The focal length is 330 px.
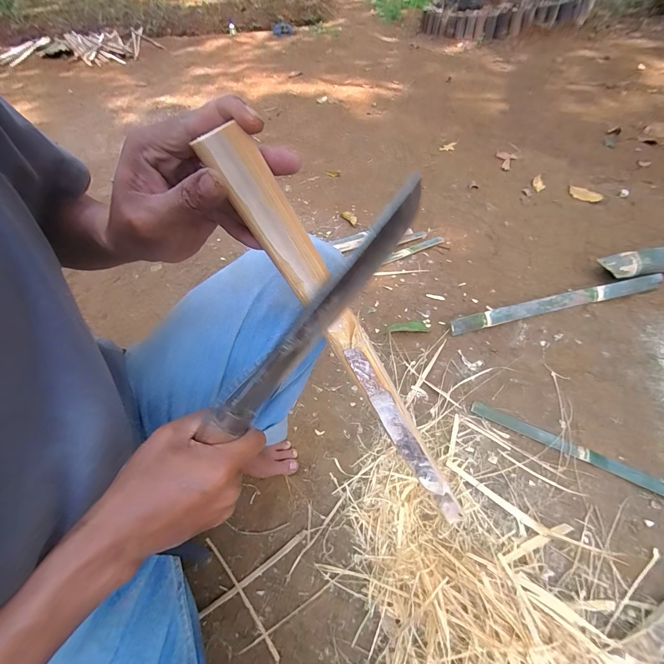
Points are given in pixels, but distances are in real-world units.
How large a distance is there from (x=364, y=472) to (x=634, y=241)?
4.050 ft

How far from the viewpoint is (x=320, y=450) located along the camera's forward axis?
0.687 meters

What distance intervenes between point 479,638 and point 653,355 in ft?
2.612

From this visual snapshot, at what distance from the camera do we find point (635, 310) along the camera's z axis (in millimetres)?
924

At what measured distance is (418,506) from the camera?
0.607 meters

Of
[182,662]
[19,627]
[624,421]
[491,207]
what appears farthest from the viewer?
[491,207]

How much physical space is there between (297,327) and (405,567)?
1.659 feet

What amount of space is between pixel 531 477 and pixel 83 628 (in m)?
0.713

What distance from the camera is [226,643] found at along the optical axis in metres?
0.490

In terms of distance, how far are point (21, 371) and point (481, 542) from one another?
678 millimetres

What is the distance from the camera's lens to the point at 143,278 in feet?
3.420

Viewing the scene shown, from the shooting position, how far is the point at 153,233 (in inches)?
8.07

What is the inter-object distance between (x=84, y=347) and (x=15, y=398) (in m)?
0.067

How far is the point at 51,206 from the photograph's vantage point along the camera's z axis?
1.000 feet

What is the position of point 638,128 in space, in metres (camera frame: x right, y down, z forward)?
(1.559, -1.035, 1.663)

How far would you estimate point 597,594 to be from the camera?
532mm

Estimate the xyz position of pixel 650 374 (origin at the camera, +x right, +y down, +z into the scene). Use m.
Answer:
(0.770, 0.103, 0.792)

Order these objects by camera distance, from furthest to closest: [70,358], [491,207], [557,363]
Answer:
[491,207], [557,363], [70,358]

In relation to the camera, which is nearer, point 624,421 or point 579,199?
point 624,421

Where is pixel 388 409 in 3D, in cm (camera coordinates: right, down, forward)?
(6.2, 8.5, 35.8)

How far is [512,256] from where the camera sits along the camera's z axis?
3.619ft

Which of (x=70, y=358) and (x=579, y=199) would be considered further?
(x=579, y=199)

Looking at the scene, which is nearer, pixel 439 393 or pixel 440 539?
pixel 440 539
